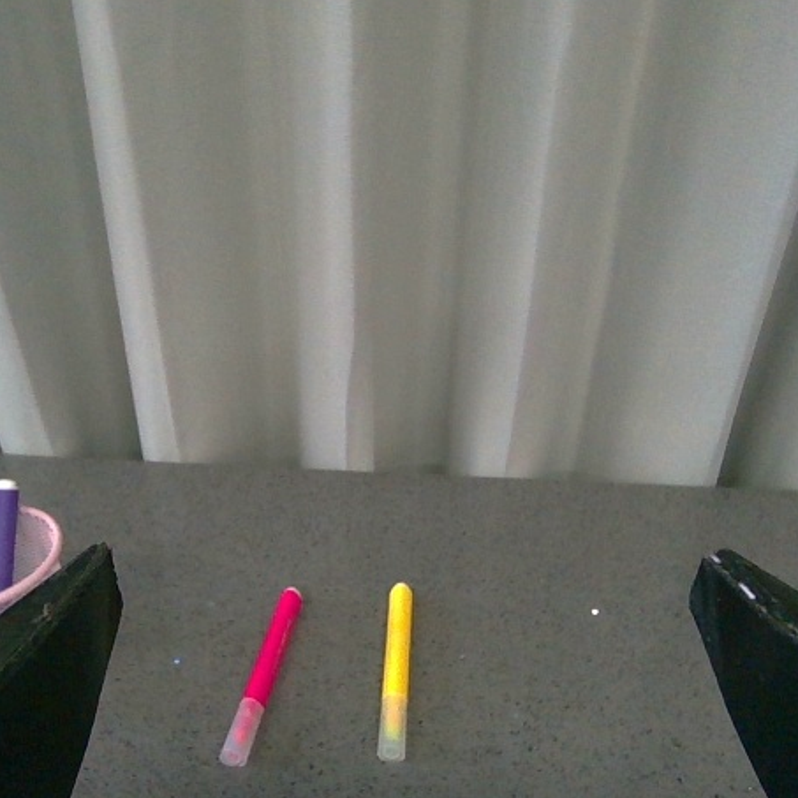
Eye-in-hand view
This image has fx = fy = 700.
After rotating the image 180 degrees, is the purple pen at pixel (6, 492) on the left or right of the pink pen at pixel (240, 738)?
right
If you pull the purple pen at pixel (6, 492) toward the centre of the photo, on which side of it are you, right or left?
right
